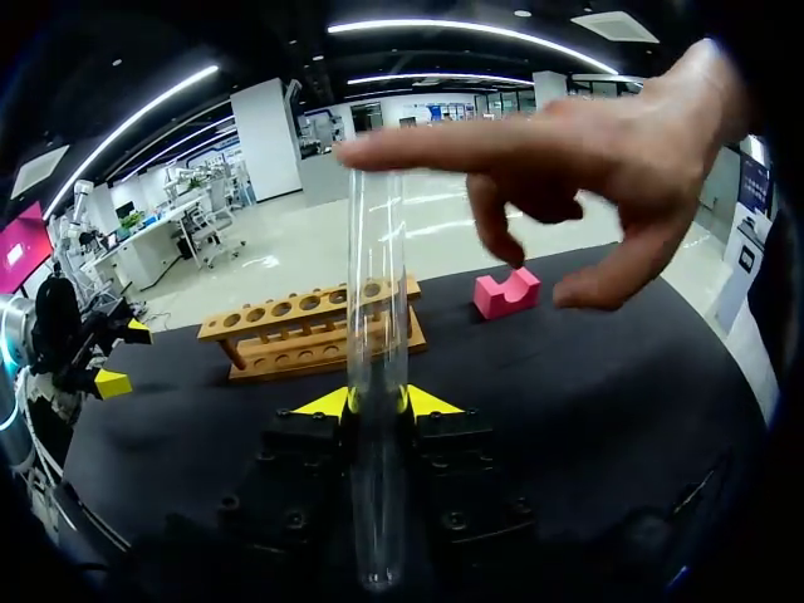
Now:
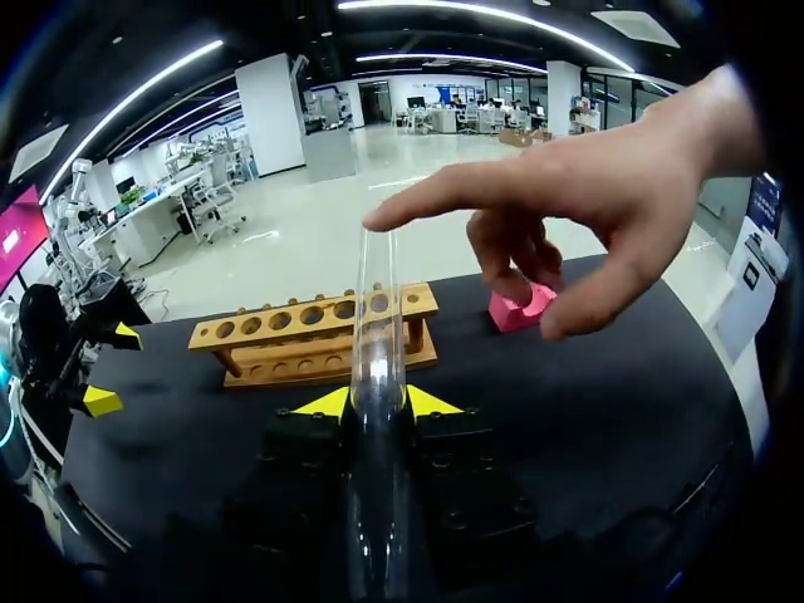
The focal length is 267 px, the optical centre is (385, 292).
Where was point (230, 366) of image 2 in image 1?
[235, 358]
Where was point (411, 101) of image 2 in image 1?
[403, 121]
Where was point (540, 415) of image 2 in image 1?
[528, 389]
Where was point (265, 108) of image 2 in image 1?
[261, 133]
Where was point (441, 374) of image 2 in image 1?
[430, 358]
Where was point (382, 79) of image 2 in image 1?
[374, 101]
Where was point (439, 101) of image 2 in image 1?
[430, 120]
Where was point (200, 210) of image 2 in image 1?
[200, 235]
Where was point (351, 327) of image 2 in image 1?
[344, 310]
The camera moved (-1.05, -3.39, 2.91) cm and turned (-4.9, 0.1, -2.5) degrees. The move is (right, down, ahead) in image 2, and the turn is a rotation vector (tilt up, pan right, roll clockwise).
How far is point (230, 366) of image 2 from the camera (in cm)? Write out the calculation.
In image 1: (235, 358)
Lens distortion: too large to triangulate
Depth ≈ 24.6 cm
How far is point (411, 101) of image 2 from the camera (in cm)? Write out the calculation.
In image 1: (403, 121)
Lens distortion: too large to triangulate
Depth ≈ 496.9 cm
